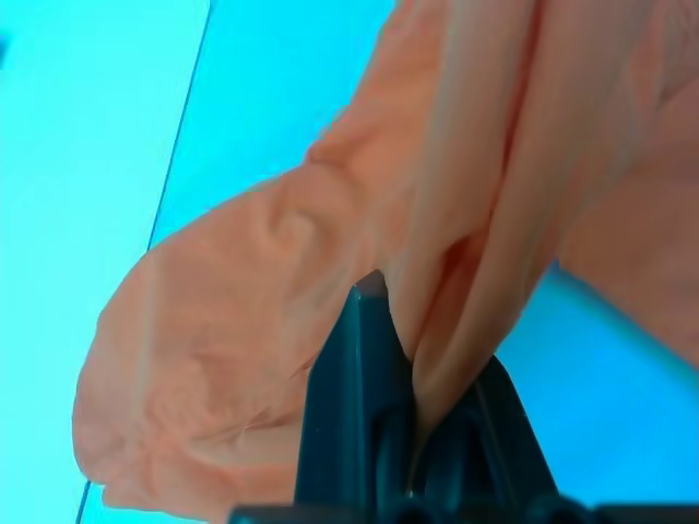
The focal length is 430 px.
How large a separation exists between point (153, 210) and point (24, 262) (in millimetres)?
104

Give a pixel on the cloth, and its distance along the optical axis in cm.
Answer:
(273, 284), 17.5 cm

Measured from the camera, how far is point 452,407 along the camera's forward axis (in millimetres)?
64

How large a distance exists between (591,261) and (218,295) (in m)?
0.147

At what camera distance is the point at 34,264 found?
276 millimetres

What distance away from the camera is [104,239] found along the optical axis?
0.854 ft

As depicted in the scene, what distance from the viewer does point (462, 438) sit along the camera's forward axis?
6.3 cm

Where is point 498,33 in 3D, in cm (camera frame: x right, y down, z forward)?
(2.1, -3.1, 5.8)

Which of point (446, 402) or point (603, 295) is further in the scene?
point (603, 295)

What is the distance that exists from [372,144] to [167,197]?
143mm

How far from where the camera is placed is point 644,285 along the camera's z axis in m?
0.149

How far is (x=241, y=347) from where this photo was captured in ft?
0.574

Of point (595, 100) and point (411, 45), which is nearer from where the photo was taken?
point (595, 100)

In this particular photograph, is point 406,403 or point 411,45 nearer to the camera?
point 406,403

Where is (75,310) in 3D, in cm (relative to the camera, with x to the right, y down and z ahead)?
(-15.9, 2.8, 25.3)

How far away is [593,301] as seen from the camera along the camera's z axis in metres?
0.163

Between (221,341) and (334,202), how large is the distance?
74 mm

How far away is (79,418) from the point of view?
0.647 ft
